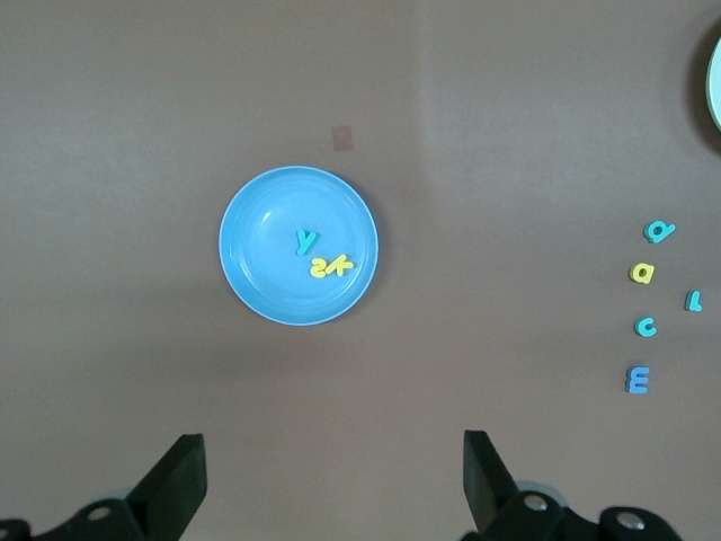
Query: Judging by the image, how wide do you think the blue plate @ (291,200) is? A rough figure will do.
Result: Probably around 20 centimeters.
